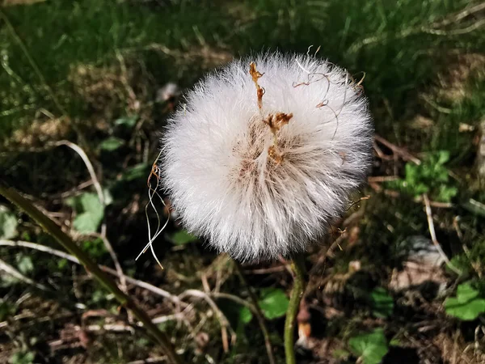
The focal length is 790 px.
* **depth reading for the thin dry stick at (x=103, y=203):** 27.3 cm
* **farther-by the green leaf at (x=88, y=213) vs the white fluffy seed head at (x=267, y=154):** 9.0 cm
* **the dry twig at (x=435, y=235) depth:** 25.9 cm
* **farther item, pixel (x=72, y=88) vs the small green plant at (x=428, y=178):** pixel (x=72, y=88)
* **lens-to-pixel (x=263, y=217) distance:** 18.1 cm
